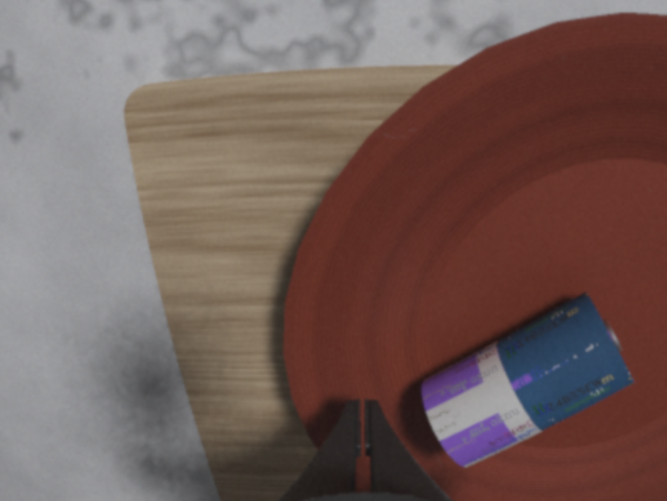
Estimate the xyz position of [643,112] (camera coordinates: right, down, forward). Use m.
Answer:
(0.087, -0.039, 0.143)

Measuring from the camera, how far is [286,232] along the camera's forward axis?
0.592 ft

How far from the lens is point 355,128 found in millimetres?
164

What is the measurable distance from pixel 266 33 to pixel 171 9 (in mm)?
30

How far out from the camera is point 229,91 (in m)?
0.161

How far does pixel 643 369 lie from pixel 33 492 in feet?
0.992

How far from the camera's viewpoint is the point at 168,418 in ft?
0.740

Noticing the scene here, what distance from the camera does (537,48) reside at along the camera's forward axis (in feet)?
0.422

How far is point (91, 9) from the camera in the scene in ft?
0.505

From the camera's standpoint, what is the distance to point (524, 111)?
0.143 meters

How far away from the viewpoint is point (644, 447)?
0.669ft

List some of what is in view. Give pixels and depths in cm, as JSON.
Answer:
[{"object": "plate", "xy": [613, 208], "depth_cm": 16.3}, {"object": "battery", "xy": [526, 381], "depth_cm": 15.8}]

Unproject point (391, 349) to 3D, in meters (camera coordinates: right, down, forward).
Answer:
(0.019, 0.033, 0.187)
